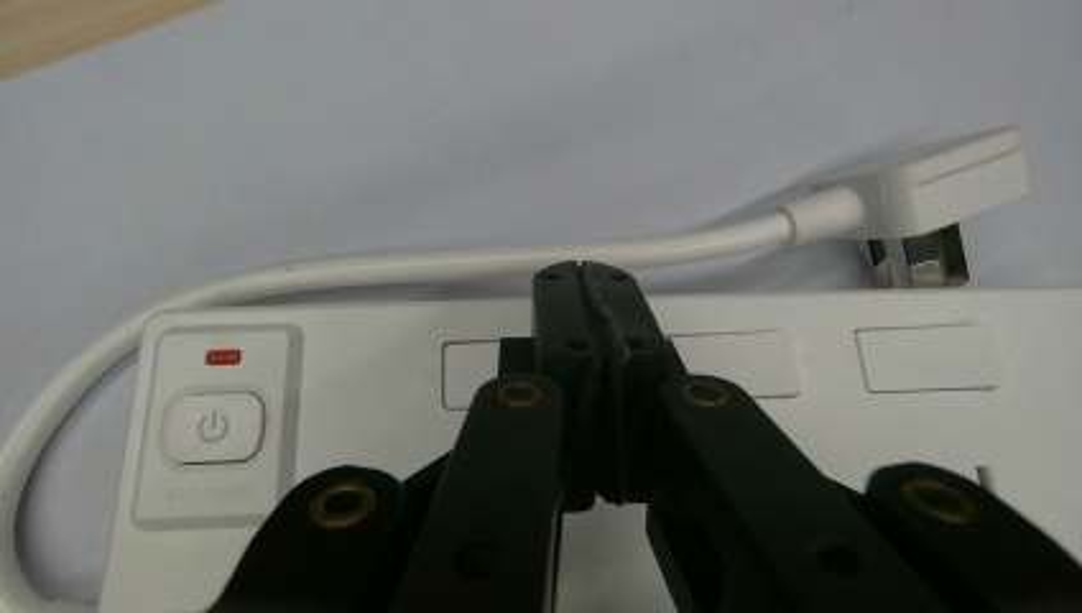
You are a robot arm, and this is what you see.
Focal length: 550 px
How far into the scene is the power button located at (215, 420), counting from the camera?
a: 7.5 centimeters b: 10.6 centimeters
b: 10.6 centimeters
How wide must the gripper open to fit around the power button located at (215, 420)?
1.8 centimeters.
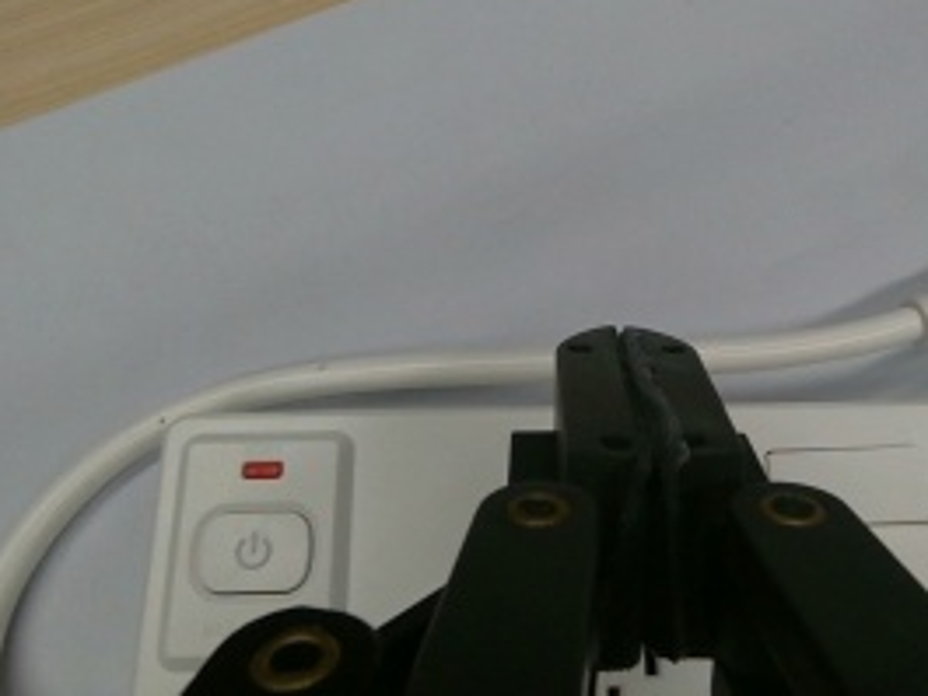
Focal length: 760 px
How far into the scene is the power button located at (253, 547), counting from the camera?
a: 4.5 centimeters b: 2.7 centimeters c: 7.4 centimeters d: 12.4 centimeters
d: 12.4 centimeters
